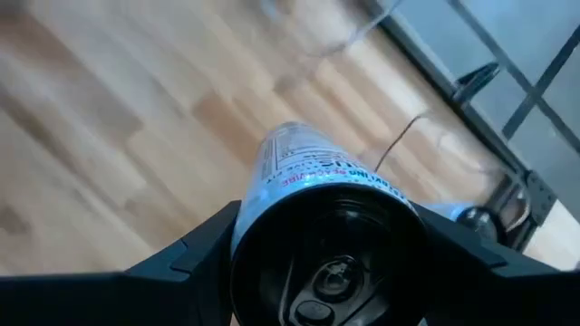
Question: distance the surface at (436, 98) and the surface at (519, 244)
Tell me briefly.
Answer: Approximately 23.8 centimeters.

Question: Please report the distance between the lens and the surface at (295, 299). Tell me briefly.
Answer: Approximately 7.7 centimeters.

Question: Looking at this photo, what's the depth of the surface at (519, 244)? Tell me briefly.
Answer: That's 41.0 centimeters.

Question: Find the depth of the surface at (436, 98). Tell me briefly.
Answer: The surface at (436, 98) sits about 42.7 centimeters away.

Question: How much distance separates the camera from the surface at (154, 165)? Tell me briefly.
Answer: The camera is 31.7 centimeters from the surface at (154, 165).

